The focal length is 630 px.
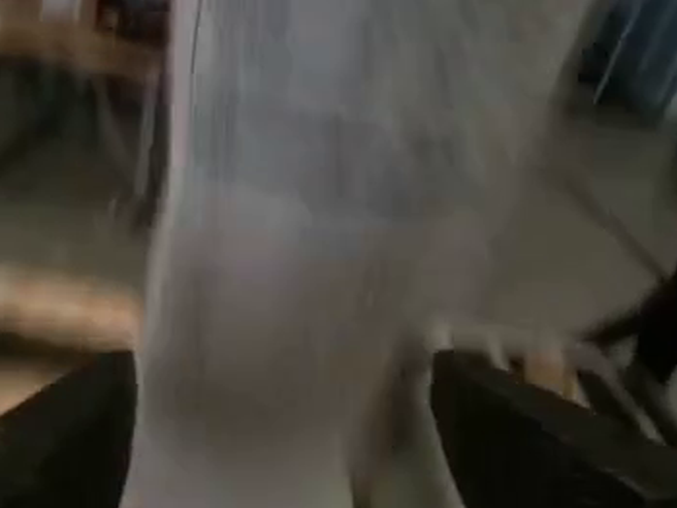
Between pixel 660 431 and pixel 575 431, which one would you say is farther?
pixel 660 431

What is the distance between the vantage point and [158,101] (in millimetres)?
2947

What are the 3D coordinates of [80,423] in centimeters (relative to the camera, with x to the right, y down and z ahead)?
(-3.1, 2.1, 7.2)

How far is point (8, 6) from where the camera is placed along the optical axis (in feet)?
7.493

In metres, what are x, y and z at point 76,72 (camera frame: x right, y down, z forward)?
(-1.573, -1.095, 3.603)

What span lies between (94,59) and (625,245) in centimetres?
319.7

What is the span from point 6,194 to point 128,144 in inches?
31.21

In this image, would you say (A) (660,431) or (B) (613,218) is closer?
(A) (660,431)

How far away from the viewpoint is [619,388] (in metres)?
0.597

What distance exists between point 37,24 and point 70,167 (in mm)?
1089

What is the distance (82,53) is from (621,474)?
2739 millimetres

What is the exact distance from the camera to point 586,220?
4276mm

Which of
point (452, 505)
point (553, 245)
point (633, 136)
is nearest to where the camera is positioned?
point (452, 505)

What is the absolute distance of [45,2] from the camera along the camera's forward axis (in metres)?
2.313

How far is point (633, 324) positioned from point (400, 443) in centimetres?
28.2

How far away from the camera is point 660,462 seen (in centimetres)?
7.3

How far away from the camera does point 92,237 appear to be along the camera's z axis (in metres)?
2.713

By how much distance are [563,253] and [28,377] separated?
11.236 ft

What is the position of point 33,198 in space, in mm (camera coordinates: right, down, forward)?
(-1499, -277, 2912)

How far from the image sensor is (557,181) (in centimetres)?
479.0

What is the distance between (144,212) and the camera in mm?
3046

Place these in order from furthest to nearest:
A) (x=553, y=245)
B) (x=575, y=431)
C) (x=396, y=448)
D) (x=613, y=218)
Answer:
(x=613, y=218)
(x=553, y=245)
(x=396, y=448)
(x=575, y=431)

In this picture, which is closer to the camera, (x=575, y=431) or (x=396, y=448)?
(x=575, y=431)
